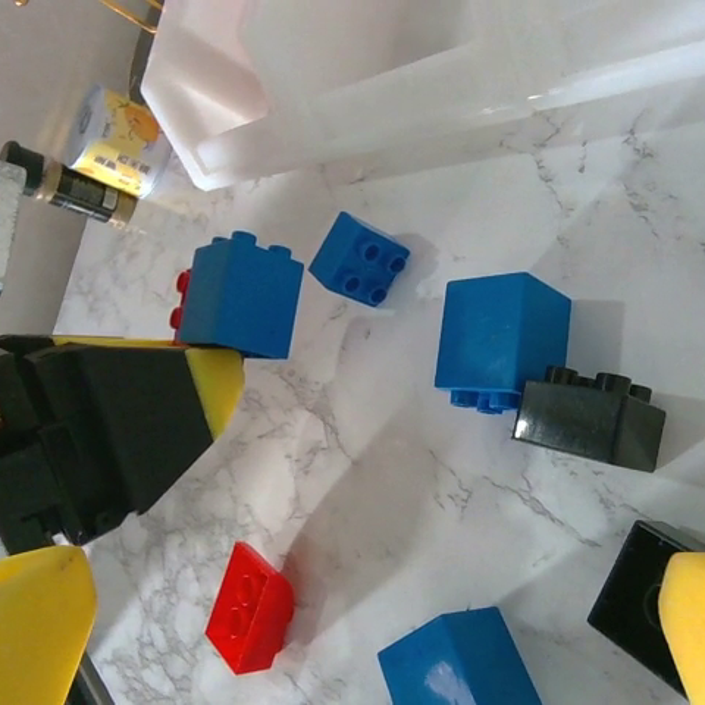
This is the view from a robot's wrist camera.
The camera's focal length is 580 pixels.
**Question:** How deep is the blue block @ [460, 660] relative to the fingertips, in the gripper's pointing direction in centimeters? Round it. Tell me briefly.
**Answer:** 5 cm along the approach axis.

**Question:** How far ahead of your fingertips is the blue lego @ [507, 322], counting only the way the gripper faces in centimeters? Round it. Tell me briefly.
**Answer:** Estimated 10 cm.

**Question:** Estimate how far the blue lego @ [507, 322] sits to the left or right of the gripper tips. [centimeters] Round it. Answer in a sentence.
**Answer:** I'd say 4 cm to the right.

